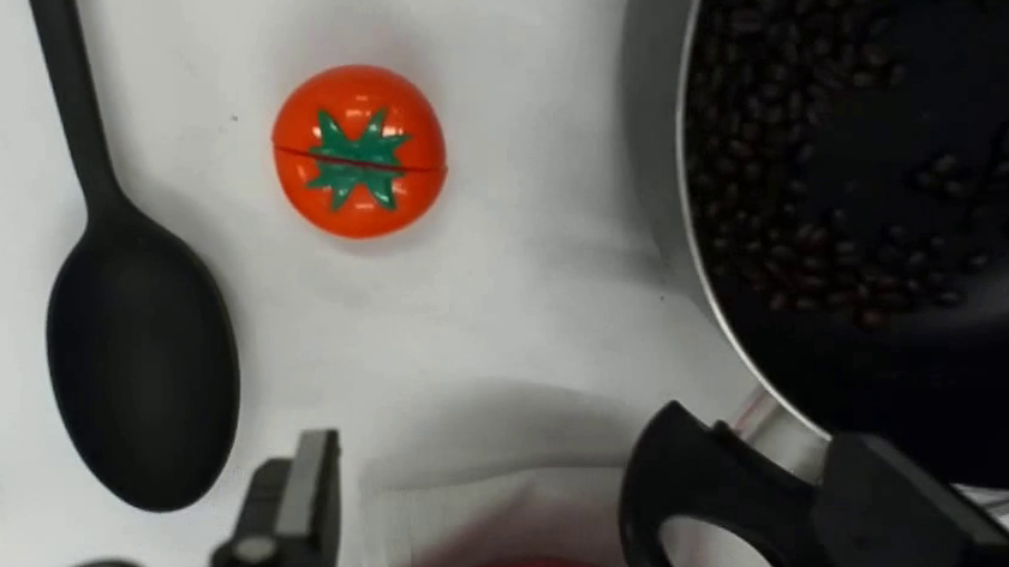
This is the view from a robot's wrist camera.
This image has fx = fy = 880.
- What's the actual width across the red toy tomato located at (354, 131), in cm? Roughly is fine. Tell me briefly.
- Measured across, the red toy tomato located at (354, 131) comes to 5 cm.
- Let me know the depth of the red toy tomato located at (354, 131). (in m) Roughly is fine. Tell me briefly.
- The distance from the camera to the red toy tomato located at (354, 131) is 0.28 m.
